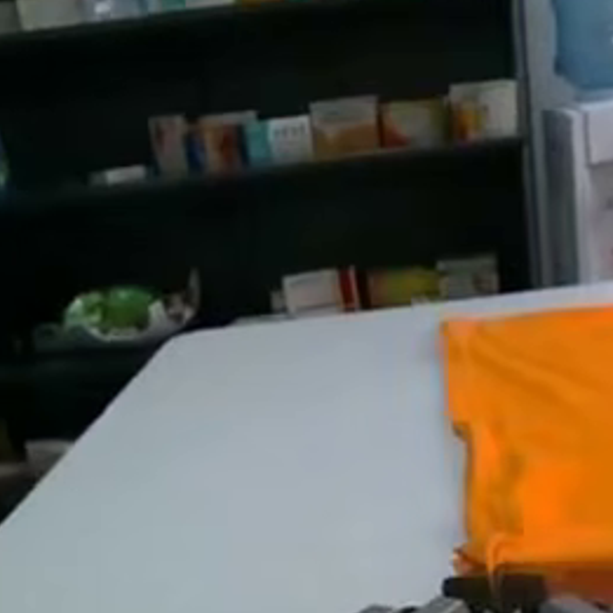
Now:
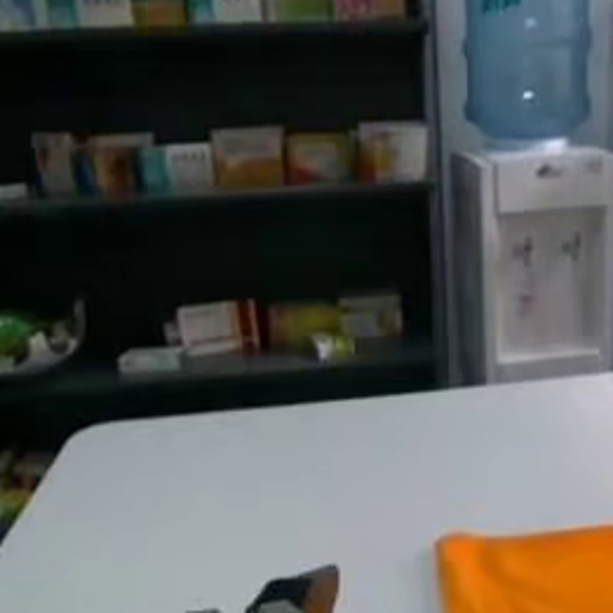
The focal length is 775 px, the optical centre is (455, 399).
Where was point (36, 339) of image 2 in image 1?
[155, 307]
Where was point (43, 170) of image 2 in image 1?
[158, 151]
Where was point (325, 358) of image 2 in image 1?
hidden
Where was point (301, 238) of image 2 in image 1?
[398, 204]
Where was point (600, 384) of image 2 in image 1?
out of view
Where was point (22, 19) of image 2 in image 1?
[136, 7]
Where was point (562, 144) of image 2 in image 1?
out of view
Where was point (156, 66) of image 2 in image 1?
[257, 45]
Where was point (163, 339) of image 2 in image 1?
[270, 307]
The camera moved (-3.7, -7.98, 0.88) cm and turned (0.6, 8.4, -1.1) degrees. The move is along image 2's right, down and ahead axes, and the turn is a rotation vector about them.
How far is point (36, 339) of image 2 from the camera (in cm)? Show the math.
In image 1: (155, 307)
Lens distortion: small
Without the rotation = (155, 307) rotated by (-0.6, -8.4, 1.1) degrees = (18, 302)
Parallax in y = 302 - 339 = -37 px
Pixels from centre = 302 - 399 = -97 px
Depth = (focal length * move down - pixels from centre * move ahead) / parallax = (775 * (-7.98) - (-97) * 0.88) / (-37) = (-6184.5 - (-85.36)) / (-37) = -6099.14 / (-37) = 164.8 cm
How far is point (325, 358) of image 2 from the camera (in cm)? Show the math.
In image 1: hidden, so can't triangulate
Estimated depth: about 173.6 cm
